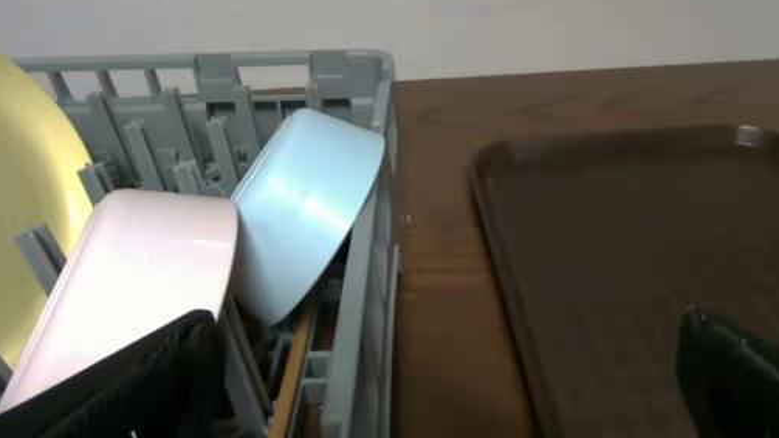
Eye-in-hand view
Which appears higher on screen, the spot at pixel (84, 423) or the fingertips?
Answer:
the fingertips
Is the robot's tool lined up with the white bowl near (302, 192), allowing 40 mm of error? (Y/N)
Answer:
N
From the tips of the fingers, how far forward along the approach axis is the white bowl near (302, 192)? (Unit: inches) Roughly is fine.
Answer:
roughly 5 in
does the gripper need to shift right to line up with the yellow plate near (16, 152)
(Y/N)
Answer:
N
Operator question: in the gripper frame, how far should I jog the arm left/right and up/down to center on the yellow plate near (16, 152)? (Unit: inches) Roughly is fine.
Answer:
left 10 in, down 2 in
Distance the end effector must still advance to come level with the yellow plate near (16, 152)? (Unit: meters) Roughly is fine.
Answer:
roughly 0.19 m
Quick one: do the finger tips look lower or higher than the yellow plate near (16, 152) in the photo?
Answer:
lower
